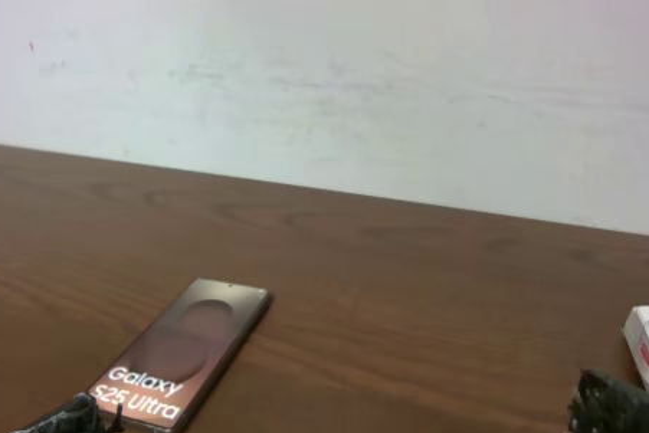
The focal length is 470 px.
<question>Relative to the gripper in the camera image, which side does the phone occupy, left or right?</question>
<answer>left</answer>
<question>For the longest reach from an image edge to the phone, should the arm enter from the right or left edge?</question>
<answer>right</answer>
